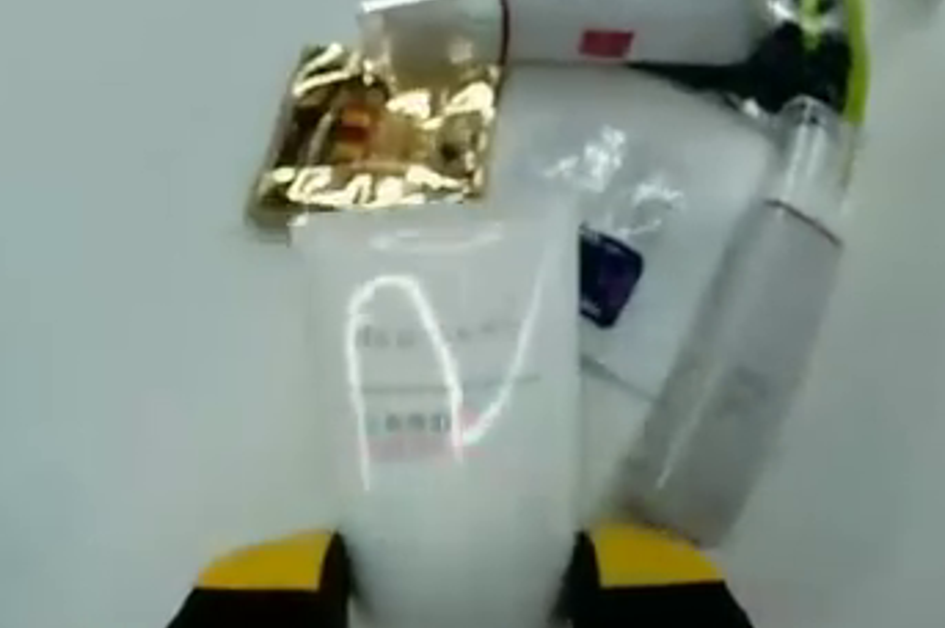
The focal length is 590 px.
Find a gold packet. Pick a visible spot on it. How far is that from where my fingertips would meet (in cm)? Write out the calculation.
Where the fingertips would meet: pixel (421, 495), depth ≈ 12.4 cm
Gold packet: pixel (378, 130), depth ≈ 16.6 cm
Forward = object depth - fingertip depth = 16.6 - 12.4 = 4.2 cm
Right of the fingertips ≈ -1.3 cm
Down from the fingertips ≈ -9.0 cm
Distance = sqrt(forward^2 + right^2 + down^2) = sqrt(4.2^2 + (-1.3)^2 + (-9.0)^2) = 10.0 cm
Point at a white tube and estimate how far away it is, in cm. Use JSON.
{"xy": [447, 304], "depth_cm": 9.9}
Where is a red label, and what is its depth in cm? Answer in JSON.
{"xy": [599, 42], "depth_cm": 15.8}
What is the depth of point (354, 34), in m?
0.181
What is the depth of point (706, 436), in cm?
11.5
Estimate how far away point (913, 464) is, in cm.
13.4
